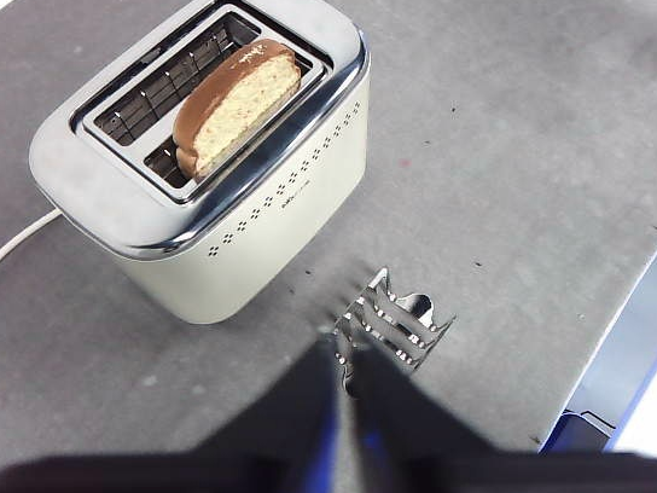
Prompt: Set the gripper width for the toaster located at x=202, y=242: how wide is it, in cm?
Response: 25 centimetres

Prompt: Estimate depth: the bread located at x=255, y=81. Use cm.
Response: 38 centimetres

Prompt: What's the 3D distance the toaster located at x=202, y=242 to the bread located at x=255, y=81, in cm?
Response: 12 centimetres

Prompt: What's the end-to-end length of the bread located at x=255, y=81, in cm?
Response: 11 centimetres

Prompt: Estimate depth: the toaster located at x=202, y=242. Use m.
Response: 0.37 metres

